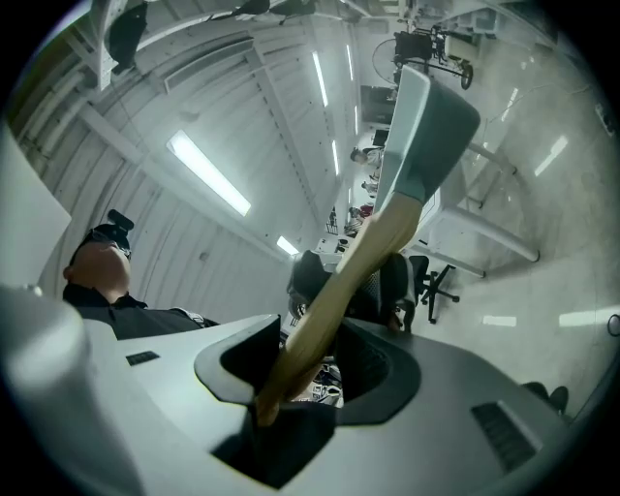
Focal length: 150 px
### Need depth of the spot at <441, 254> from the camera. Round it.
88 cm

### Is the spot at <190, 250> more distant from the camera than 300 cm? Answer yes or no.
no

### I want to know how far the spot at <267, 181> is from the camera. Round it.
249 cm

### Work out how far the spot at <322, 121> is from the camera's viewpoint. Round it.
331 cm

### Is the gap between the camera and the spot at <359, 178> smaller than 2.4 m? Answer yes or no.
no

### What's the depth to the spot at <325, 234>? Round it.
560 cm

